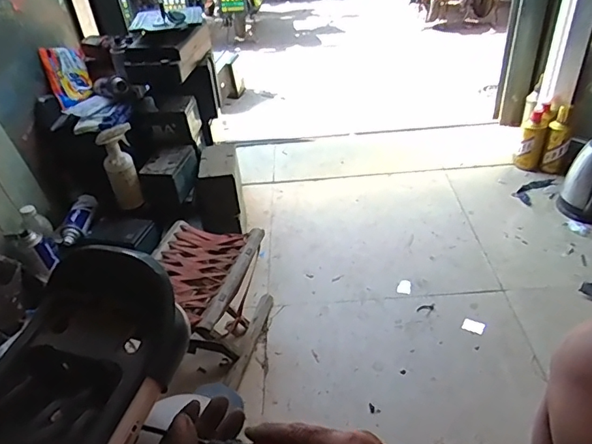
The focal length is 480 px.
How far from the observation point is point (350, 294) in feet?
3.999

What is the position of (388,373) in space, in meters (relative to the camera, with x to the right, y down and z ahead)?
(0.198, 0.327, 1.032)

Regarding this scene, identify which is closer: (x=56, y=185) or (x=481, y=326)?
(x=481, y=326)

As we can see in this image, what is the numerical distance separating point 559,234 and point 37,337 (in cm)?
128.7

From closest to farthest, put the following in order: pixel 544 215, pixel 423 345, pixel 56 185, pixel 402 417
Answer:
pixel 402 417
pixel 423 345
pixel 56 185
pixel 544 215

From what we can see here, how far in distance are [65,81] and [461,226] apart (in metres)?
1.155

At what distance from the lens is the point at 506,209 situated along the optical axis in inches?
55.49

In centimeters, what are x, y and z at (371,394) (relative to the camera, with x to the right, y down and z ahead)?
(15.6, 35.7, 99.6)

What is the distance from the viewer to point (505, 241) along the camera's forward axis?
1.314 meters

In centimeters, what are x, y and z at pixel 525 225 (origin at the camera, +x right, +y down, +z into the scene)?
(64.5, 1.0, 134.6)

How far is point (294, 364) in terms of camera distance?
107.3cm

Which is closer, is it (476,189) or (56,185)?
(56,185)

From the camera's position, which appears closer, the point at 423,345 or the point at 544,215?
the point at 423,345

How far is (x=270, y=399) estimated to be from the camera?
101.1 centimetres

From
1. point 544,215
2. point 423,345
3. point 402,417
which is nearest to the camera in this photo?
point 402,417

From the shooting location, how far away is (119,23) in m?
1.528

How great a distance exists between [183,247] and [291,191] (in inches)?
23.03

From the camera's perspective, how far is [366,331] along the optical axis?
1.131m

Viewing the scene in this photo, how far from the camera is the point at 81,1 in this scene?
1346 millimetres

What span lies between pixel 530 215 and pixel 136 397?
127.4cm

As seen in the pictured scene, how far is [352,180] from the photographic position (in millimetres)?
1594

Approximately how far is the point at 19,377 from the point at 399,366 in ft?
2.595

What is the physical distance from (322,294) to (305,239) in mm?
211
